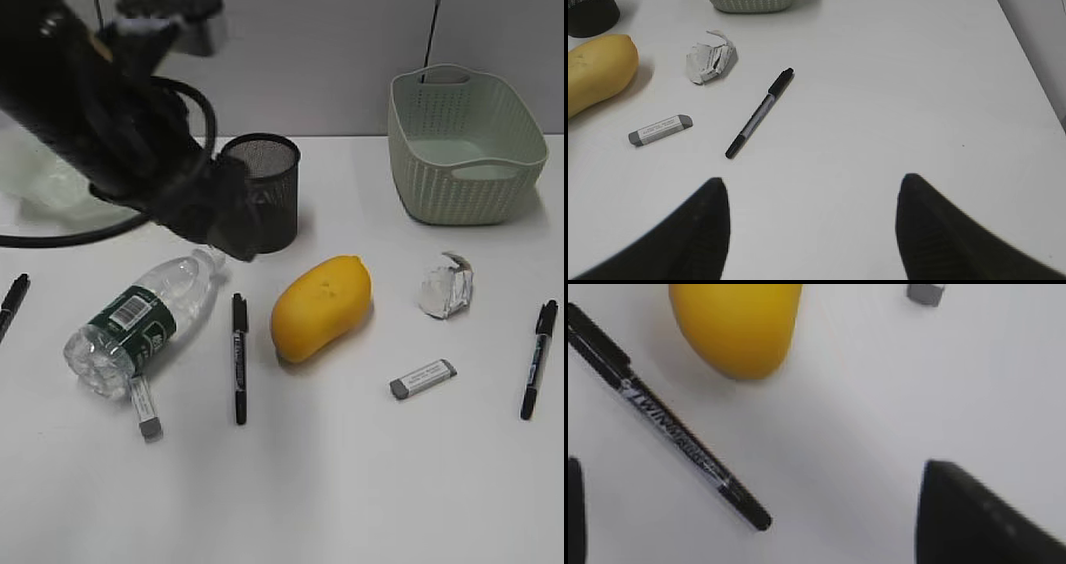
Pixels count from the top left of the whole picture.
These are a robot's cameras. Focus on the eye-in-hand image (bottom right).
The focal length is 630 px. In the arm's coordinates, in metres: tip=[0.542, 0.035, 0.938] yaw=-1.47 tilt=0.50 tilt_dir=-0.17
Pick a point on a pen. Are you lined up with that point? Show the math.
Pen: pixel (657, 414)
Spot straight below the gripper: (689, 458)
Gap right in the image ≈ -0.014 m
Gap up in the image ≈ 0.019 m
Image right, in the arm's axes = (cos(yaw), sin(yaw)) = (cos(-1.47), sin(-1.47)) = (0.101, -0.995)
Image up, in the arm's axes = (-sin(yaw), cos(yaw)) = (0.995, 0.101)
Move = gap right · image right + gap up · image up = -0.014 · (0.101, -0.995) + 0.019 · (0.995, 0.101) = (0.017, 0.016) m
Target = tip + move = (0.542, 0.035) + (0.017, 0.016) = (0.559, 0.051) m
Distance to move = √(0.017² + 0.016²) = 0.023 m
Lined up (within 0.02 m)? 0.023 ≥ 0.02, so no
